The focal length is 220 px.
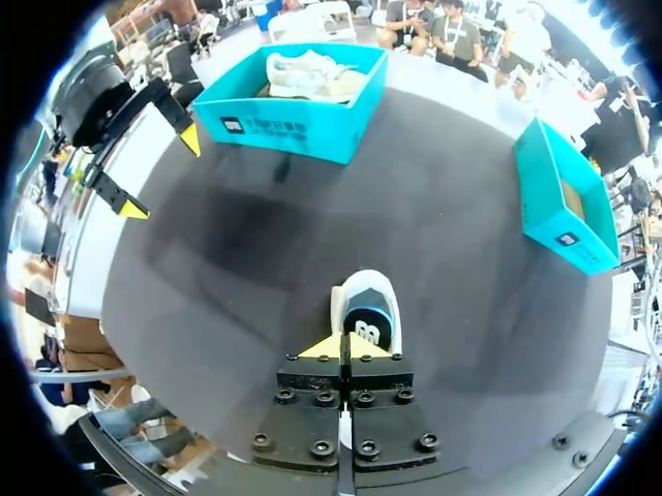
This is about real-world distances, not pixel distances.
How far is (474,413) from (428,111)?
2.309ft

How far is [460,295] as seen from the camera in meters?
0.34

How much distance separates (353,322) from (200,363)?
316 mm

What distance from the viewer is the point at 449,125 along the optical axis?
0.44 m

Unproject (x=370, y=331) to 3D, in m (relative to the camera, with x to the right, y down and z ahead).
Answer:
(0.029, 0.090, 0.241)

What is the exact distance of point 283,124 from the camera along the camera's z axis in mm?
332

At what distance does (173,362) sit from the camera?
300 millimetres

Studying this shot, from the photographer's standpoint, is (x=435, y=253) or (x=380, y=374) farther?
(x=435, y=253)

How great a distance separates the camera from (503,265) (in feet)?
1.14

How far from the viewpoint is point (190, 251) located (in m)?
0.36

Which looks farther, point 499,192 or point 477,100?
point 477,100

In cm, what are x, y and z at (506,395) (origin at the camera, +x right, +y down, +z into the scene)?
(32.7, 28.8, 28.0)

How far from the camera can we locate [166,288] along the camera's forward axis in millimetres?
340

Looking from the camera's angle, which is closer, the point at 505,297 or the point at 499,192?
the point at 505,297

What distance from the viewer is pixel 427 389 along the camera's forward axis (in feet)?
0.97

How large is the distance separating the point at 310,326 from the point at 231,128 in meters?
0.43

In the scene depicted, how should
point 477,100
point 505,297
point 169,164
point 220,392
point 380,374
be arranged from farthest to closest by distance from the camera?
point 477,100 → point 169,164 → point 505,297 → point 220,392 → point 380,374

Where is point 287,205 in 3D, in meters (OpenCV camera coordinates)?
(-0.107, -0.089, 0.380)

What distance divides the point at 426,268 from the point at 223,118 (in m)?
0.50

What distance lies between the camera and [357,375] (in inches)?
2.62

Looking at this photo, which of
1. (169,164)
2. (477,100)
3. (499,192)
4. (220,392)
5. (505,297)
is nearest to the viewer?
(220,392)

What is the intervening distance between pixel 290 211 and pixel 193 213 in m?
0.23

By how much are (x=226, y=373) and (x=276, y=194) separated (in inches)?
13.61
